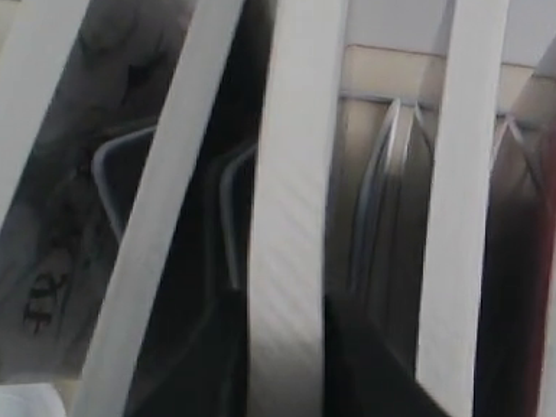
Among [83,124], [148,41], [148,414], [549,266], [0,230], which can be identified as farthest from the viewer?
[148,41]

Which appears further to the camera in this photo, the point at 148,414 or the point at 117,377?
the point at 117,377

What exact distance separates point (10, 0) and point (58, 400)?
0.239 meters

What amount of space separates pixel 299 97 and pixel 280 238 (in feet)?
0.068

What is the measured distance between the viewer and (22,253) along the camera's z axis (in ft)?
0.582

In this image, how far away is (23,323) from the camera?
18.7cm

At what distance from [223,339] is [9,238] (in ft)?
0.303

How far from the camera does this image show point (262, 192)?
0.100m

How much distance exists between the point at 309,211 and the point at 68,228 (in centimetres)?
11.6

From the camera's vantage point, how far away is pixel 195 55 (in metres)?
0.167

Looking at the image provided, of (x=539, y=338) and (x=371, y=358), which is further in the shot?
(x=539, y=338)

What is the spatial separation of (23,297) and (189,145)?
0.061m

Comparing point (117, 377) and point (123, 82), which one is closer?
point (117, 377)

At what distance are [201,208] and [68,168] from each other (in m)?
0.039

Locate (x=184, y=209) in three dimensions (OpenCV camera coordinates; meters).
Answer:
(-0.021, 0.000, 0.162)

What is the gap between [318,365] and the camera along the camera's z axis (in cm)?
9.6

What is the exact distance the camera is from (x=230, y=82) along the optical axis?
0.572ft

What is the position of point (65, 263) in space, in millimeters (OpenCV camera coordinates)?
(-59, 15, 200)

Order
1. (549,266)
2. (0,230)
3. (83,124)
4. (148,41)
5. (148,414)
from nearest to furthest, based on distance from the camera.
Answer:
(148,414) < (549,266) < (0,230) < (83,124) < (148,41)

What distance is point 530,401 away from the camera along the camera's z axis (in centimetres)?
14.3

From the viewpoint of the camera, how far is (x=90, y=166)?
0.199 metres

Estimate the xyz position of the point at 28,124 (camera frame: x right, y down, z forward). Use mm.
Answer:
(-60, -20, 172)

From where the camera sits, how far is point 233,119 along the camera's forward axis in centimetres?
18.5
